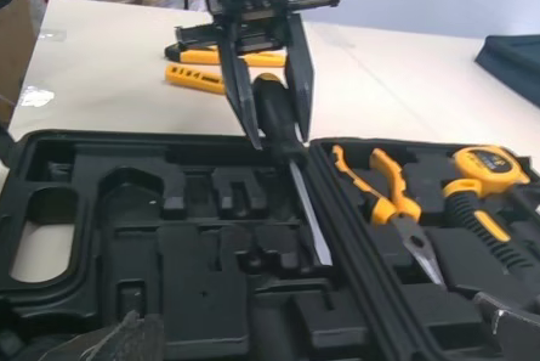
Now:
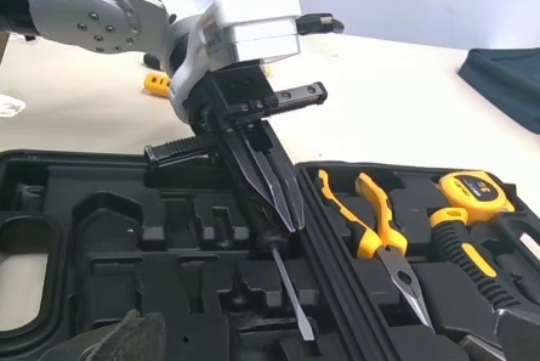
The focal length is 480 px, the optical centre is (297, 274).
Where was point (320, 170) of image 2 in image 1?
[335, 146]
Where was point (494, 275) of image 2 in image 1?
[507, 239]
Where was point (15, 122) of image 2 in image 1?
[44, 109]
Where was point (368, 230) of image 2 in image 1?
[381, 199]
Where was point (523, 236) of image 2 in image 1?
[538, 207]
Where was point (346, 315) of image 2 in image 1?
[358, 273]
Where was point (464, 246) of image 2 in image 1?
[477, 213]
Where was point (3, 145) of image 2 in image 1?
[33, 126]
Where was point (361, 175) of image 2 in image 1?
[375, 150]
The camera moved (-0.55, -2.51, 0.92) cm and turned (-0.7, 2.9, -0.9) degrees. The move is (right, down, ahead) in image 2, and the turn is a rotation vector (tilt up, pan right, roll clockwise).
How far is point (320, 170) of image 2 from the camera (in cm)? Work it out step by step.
Same point in image 1: (335, 146)
Lens distortion: small
With the camera's turn undone = (335, 146) rotated by (0.7, -2.9, 0.9) degrees = (313, 140)
Shift in y = 140 − 170 = -30 px
Pixels from centre = 140 − 274 = -134 px
Depth = (focal length × move down − pixels from centre × move ahead) ÷ shift = (480 × (-2.51) − (-134) × 0.92) ÷ (-30) = (-1204.8 − (-123.28)) ÷ (-30) = -1081.52 ÷ (-30) = 36.1 cm
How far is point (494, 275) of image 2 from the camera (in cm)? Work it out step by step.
Same point in image 1: (507, 239)
Lens distortion: small
With the camera's turn undone = (507, 239) rotated by (0.7, -2.9, 0.9) degrees = (479, 237)
Shift in y = 237 − 275 = -38 px
Pixels from centre = 237 − 274 = -37 px
Depth = (focal length × move down − pixels from centre × move ahead) ÷ shift = (480 × (-2.51) − (-37) × 0.92) ÷ (-38) = (-1204.8 − (-34.04)) ÷ (-38) = -1170.76 ÷ (-38) = 30.8 cm
